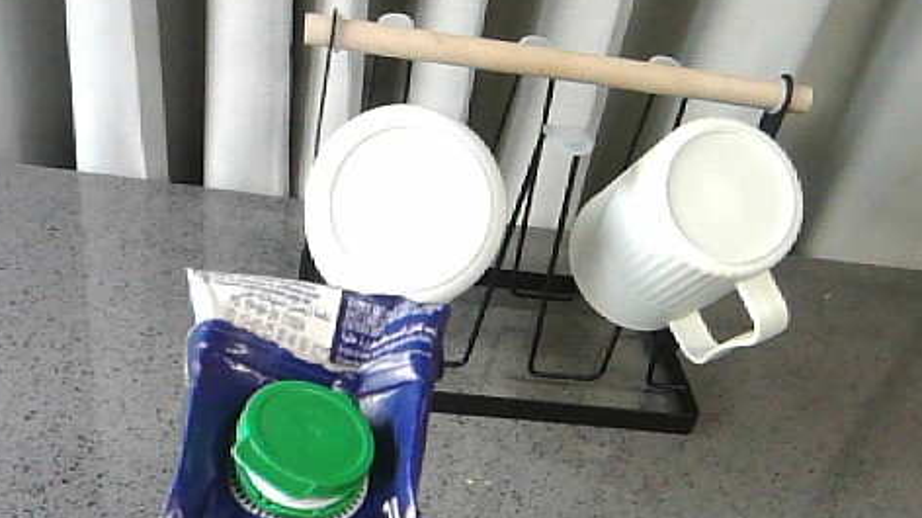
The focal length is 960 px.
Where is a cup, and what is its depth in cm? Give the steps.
Pixel: (692, 227)
Edge pixels: (617, 323), (796, 172)
Size in pixels = sqrt((796 - 617)^2 + (323 - 172)^2) = 234 px
True size: about 11.3 cm
Depth = focal length * true size / size in pixels = 960 * 11.3 / 234 = 46.4 cm
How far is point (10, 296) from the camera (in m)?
0.526
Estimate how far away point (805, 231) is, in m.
0.737
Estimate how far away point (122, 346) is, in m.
0.511
